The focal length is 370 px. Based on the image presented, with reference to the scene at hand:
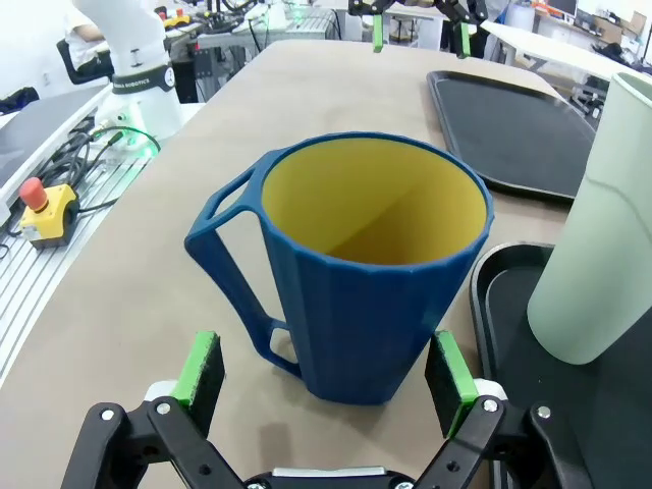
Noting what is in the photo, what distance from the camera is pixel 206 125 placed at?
406 millimetres

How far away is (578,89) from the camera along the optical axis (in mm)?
2327

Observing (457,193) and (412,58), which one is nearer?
(457,193)

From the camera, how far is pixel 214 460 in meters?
0.07

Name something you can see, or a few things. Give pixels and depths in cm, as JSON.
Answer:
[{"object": "dark-blue mug", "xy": [357, 295], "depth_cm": 9.9}, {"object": "red emergency-stop button", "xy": [38, 193], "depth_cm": 40.3}]

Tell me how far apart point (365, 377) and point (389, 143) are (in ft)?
0.32

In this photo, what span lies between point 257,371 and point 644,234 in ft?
0.68

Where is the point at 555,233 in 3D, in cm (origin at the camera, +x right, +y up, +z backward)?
(20.4, 1.8, -28.4)

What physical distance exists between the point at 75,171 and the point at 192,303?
513mm

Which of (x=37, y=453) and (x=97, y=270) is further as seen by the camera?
(x=97, y=270)

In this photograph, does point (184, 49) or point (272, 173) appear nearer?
point (272, 173)

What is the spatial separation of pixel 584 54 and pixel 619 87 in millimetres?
1624

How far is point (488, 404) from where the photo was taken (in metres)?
0.09

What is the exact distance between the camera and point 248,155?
355 millimetres

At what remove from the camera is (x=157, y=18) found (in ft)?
1.70

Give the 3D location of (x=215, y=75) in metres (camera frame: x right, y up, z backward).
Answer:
(-0.576, 0.923, -1.697)

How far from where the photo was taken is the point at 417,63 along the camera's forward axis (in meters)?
0.61

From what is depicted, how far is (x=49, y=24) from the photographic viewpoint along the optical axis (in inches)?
73.10
